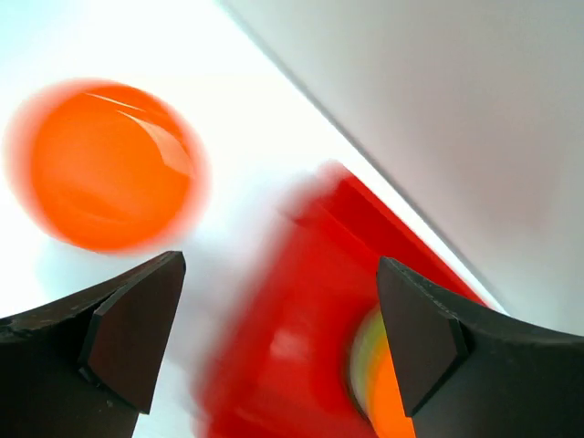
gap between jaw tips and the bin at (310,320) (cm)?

30.4 cm

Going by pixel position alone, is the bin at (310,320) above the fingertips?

no

